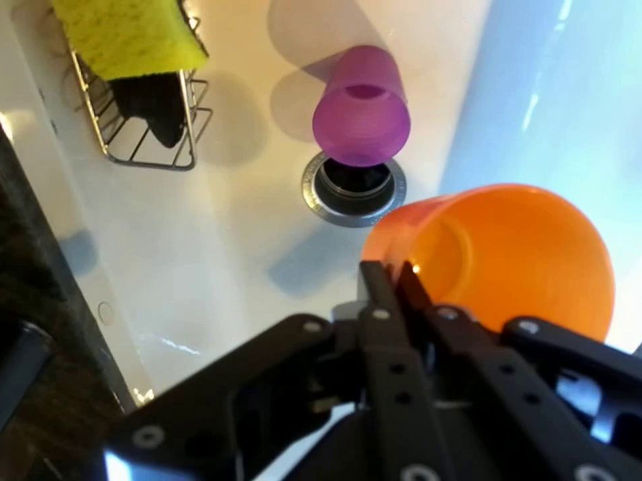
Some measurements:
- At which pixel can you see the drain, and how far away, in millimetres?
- 355,193, 557 millimeters
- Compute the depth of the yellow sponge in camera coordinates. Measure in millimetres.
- 273 millimeters
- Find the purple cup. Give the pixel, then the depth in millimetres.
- 364,121, 421 millimeters
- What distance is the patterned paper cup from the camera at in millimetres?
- no patterned paper cup in this image
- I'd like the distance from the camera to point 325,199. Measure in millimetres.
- 564 millimeters
